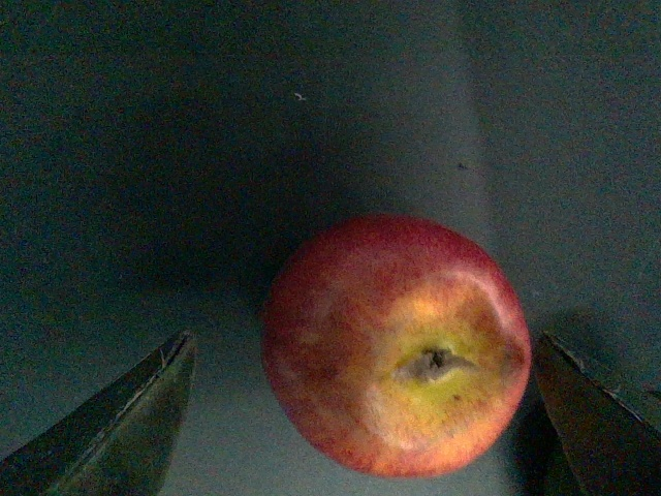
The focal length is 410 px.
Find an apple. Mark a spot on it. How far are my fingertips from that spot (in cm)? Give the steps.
Where the fingertips would meet: at (362, 345), depth ≈ 10.0 cm
Apple: at (396, 343), depth ≈ 9.1 cm
Ahead = object depth - fingertip depth = 9.1 - 10.0 = -0.9 cm
Right of the fingertips ≈ 0.7 cm
Down from the fingertips ≈ -0.2 cm
Straight-line distance = √(ahead² + right² + down²) = √((-0.9)² + 0.7² + (-0.2)²) = 1.2 cm
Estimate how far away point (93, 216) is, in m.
0.160
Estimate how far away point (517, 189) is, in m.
0.174
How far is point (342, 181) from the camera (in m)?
0.169
